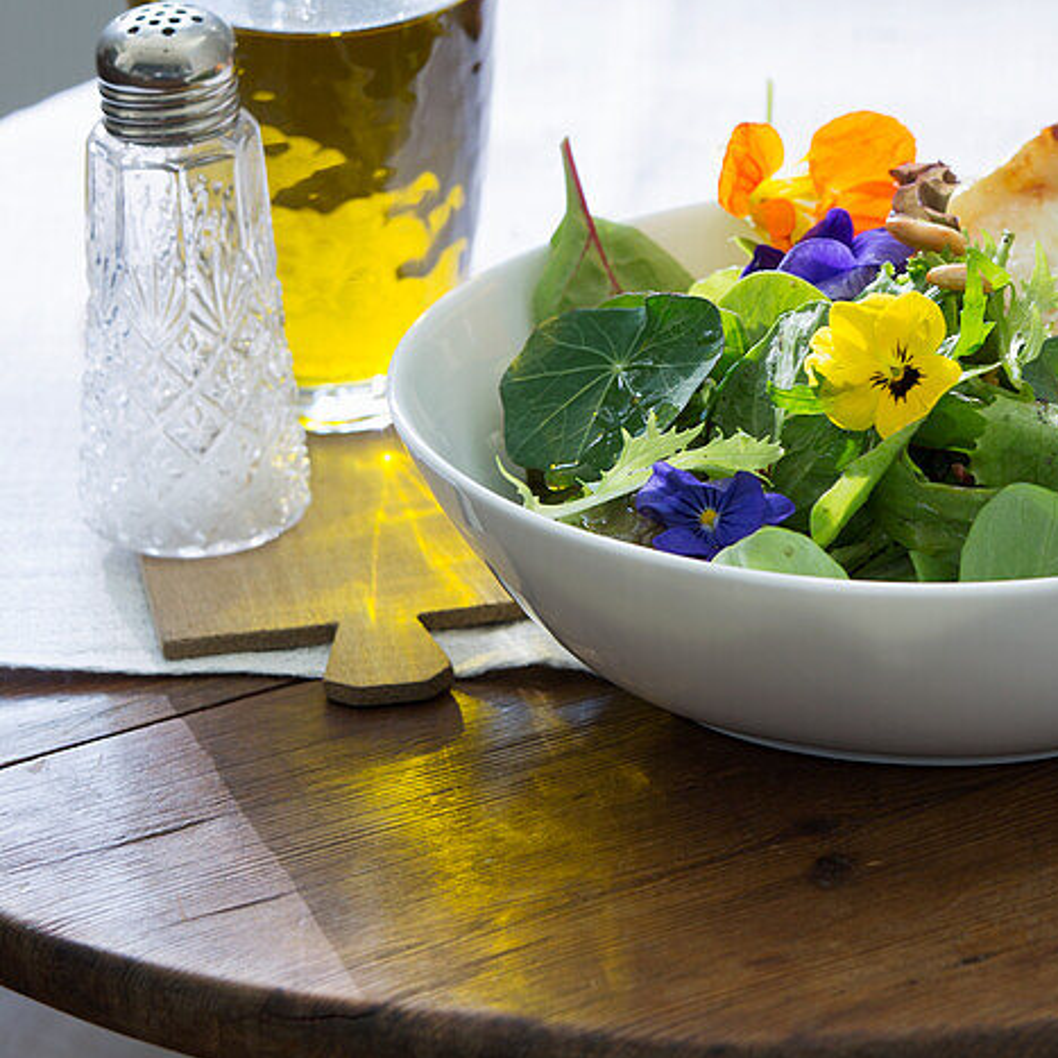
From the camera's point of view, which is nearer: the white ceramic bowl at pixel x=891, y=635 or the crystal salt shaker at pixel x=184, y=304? The white ceramic bowl.
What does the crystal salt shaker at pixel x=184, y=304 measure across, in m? 0.041m.
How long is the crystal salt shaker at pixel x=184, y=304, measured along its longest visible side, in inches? 4.7in.
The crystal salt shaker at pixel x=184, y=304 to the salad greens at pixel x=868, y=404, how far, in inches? 7.1in.
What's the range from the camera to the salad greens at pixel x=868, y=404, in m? 0.782m.
